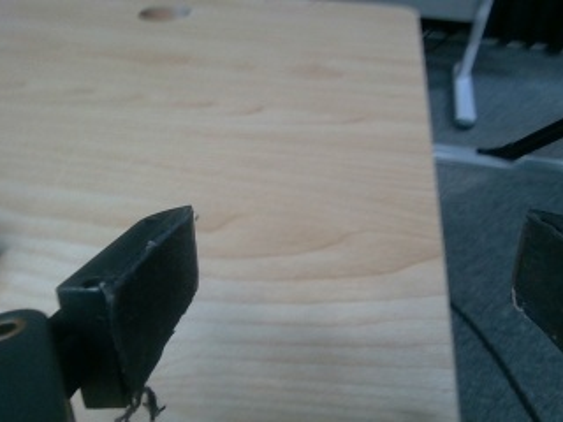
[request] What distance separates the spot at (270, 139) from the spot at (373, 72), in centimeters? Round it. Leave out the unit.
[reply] 13
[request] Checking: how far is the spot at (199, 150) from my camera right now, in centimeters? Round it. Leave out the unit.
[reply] 22
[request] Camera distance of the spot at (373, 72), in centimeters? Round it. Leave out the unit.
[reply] 30
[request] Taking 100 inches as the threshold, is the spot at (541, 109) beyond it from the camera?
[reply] nope
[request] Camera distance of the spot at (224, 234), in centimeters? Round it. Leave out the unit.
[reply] 17
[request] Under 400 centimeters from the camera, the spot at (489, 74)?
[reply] yep
